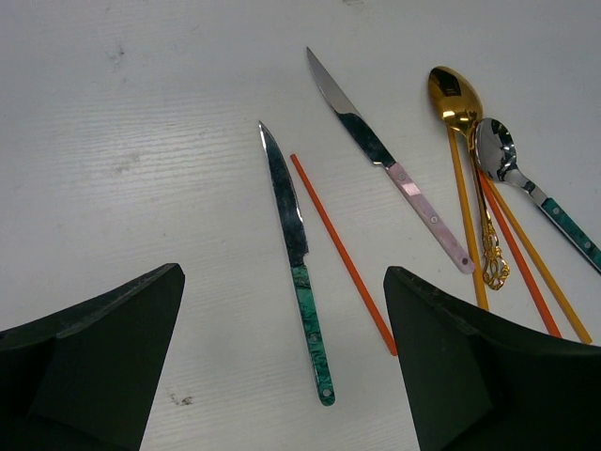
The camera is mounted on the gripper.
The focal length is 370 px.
Question: Left or right: where is the orange chopstick seen at (342, 253) relative to the jaws? Answer in a sentence.
Answer: In this image, the orange chopstick seen at (342, 253) sits on the gripper's right.

Question: How far forward is the orange chopstick seen at (342, 253), measured from the fingertips along where the gripper points, in centimetres? Round it. Answer in a sentence.
Answer: The fingertips would come level with the orange chopstick seen at (342, 253) after a forward move of 10 cm.

Question: From the tips of the fingers, how far is it to the flat teal-handled knife seen at (293, 240), in centimetres? Round it. Answer in a sentence.
Answer: Distance from the claw tips to the flat teal-handled knife seen at (293, 240) is estimated at 15 cm.

